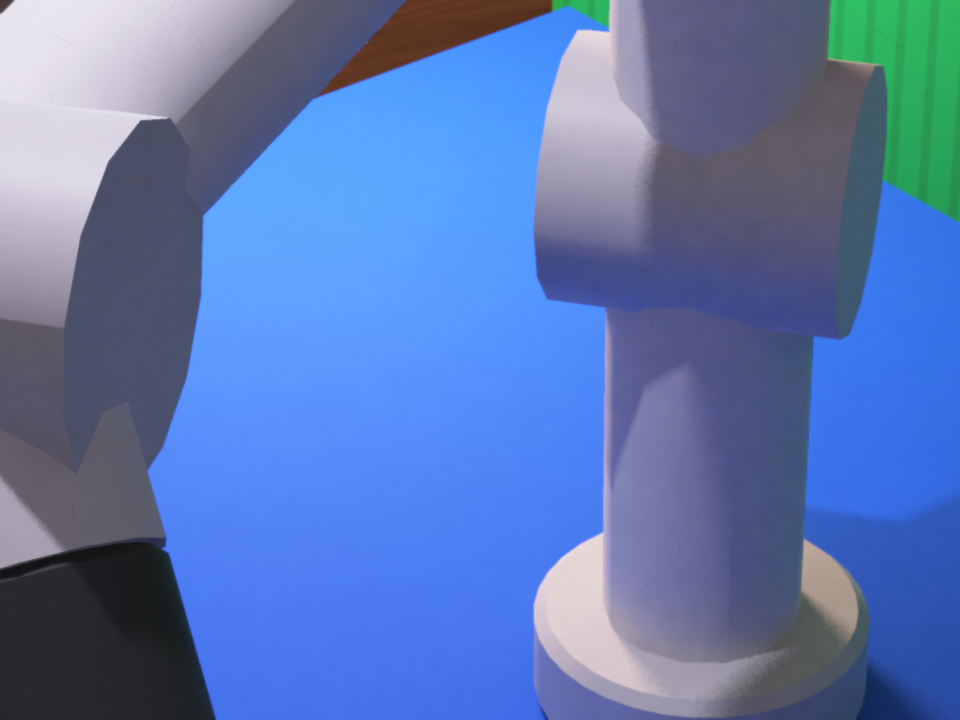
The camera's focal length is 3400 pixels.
Camera-to-pixel x=183, y=519 range? Roughly is fine. 125 centimetres
Camera-to-pixel x=651, y=567 range? Roughly is fine. 111 centimetres
Camera-to-pixel x=782, y=637 range? Roughly is fine. 113 centimetres
Camera-to-pixel x=81, y=125 range? Roughly is fine. 73 centimetres
Camera-to-pixel x=676, y=335 range? Roughly is fine. 105 centimetres
Camera-to-pixel x=871, y=610 range? Roughly is fine. 120 centimetres
I want to know how far pixel x=827, y=665 is from the camera. Roughly is fine. 112 centimetres
